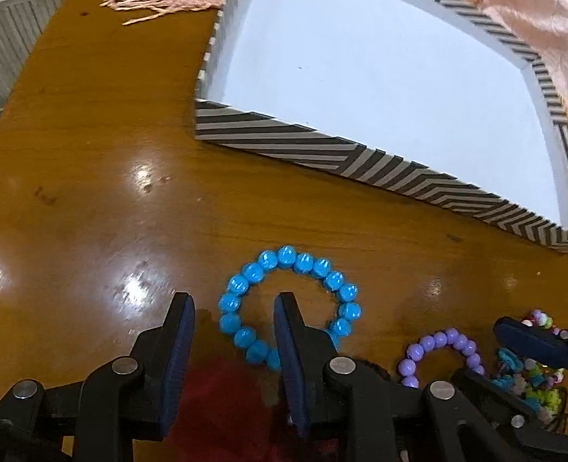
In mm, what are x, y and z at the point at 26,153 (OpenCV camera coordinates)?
(-148, -44, 149)

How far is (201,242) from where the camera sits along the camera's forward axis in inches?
6.26

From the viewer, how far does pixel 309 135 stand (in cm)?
14.9

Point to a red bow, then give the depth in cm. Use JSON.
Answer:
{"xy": [230, 439], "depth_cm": 11.7}

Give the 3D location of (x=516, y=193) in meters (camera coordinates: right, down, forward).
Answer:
(0.191, -0.027, 0.223)

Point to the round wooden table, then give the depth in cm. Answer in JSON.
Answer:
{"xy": [126, 122], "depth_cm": 16.8}

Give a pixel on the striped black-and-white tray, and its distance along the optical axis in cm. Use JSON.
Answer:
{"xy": [290, 140], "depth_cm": 15.6}

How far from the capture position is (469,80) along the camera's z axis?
9.77 inches

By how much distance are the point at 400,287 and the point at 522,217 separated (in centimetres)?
10.1

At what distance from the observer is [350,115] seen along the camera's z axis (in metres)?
0.199

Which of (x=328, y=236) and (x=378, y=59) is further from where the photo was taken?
(x=378, y=59)

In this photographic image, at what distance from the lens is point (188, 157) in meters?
0.170

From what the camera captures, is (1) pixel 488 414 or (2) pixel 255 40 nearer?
(1) pixel 488 414

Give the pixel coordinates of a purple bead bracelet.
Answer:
(442,338)

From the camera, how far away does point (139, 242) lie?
0.152 m

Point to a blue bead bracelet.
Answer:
(301, 261)

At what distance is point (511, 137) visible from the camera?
0.794 feet

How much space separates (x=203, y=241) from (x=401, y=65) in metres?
0.199

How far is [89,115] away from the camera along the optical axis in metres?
0.165

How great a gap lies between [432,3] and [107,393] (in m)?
0.378

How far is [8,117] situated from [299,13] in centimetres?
22.3

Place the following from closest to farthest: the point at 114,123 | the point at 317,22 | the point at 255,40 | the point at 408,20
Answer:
the point at 114,123 < the point at 255,40 < the point at 317,22 < the point at 408,20
